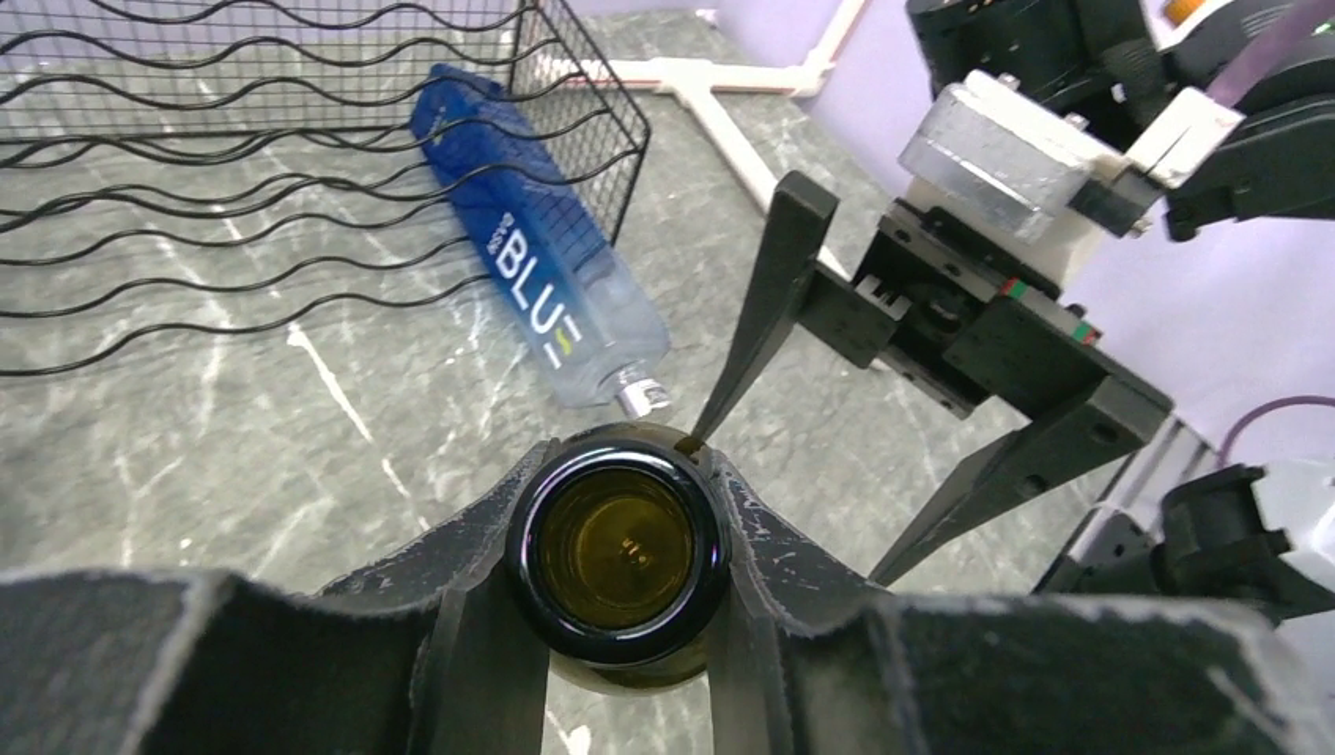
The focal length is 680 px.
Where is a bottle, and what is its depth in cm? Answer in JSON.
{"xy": [591, 323], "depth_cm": 39.0}
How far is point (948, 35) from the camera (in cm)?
24.0
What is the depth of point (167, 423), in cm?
36.3
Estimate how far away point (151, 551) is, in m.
0.327
